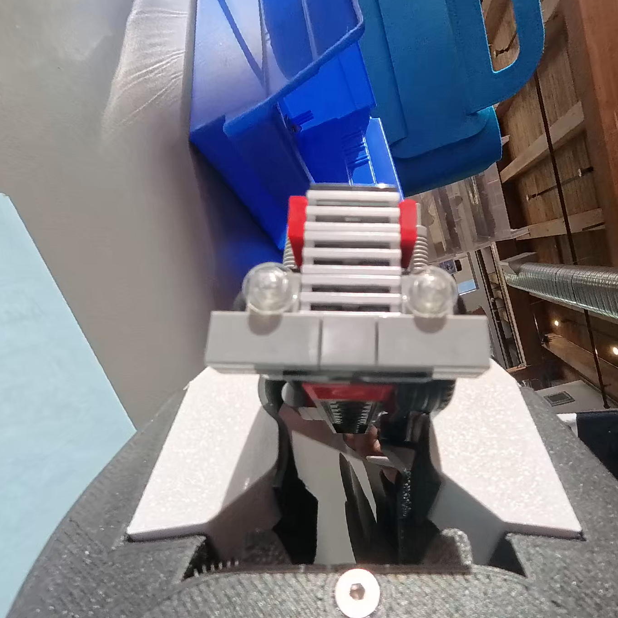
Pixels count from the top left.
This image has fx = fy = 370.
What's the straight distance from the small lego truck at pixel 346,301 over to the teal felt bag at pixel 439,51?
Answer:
56.5cm
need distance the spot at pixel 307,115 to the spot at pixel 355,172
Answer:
10.7cm
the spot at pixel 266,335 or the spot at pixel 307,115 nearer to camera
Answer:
the spot at pixel 266,335
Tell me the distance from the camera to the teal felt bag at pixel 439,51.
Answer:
49.8cm
